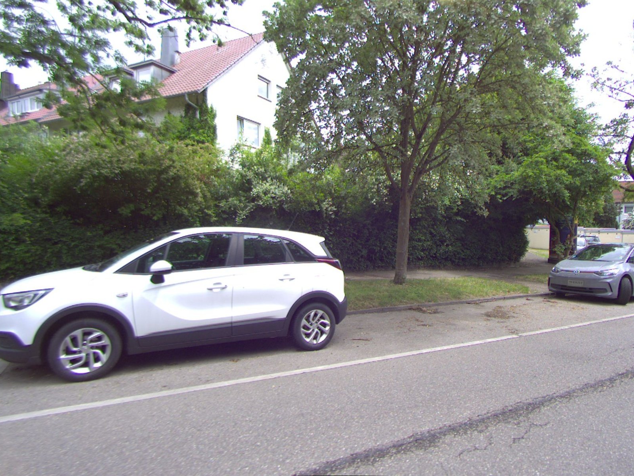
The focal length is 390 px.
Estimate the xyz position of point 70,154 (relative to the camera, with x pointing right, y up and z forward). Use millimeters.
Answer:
(-6118, 2010, 10174)

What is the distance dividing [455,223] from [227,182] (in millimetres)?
9231

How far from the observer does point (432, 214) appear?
15.5 meters

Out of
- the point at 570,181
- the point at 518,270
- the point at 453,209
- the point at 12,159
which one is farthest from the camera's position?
the point at 453,209

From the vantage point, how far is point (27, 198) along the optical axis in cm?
1016

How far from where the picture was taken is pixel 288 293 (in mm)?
5046

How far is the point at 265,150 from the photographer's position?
42.9 ft

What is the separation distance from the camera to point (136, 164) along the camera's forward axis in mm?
9651

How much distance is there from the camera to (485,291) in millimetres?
10055

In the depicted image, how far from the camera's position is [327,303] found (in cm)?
545

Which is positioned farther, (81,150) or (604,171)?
(604,171)

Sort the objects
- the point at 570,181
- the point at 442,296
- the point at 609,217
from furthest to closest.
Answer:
the point at 609,217 > the point at 570,181 > the point at 442,296

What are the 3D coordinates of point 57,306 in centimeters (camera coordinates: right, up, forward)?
(-252, -65, 398)

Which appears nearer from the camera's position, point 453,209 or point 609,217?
point 453,209

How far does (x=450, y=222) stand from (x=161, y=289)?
546 inches

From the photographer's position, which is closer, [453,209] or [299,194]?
[299,194]

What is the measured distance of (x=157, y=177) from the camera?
10028 millimetres

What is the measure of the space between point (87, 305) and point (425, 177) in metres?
10.9

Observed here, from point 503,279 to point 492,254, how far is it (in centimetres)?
526

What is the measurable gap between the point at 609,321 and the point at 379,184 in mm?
7641

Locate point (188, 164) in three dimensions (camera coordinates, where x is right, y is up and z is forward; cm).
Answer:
(-340, 187, 1063)

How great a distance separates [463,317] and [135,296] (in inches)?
224

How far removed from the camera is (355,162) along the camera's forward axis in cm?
1189
